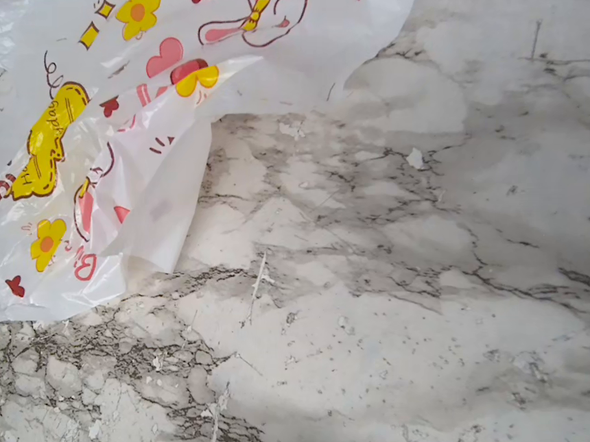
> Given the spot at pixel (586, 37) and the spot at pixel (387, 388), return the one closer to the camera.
spot at pixel (387, 388)
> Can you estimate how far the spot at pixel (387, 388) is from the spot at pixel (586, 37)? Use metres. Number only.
0.212
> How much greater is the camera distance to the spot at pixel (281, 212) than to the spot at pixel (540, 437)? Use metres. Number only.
0.076
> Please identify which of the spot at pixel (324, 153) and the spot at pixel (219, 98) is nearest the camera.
spot at pixel (219, 98)
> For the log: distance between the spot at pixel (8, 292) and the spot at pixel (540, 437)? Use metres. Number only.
0.321
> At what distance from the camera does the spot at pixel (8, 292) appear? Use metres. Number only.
0.288
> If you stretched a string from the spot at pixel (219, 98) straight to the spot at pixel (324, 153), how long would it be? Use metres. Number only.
0.092
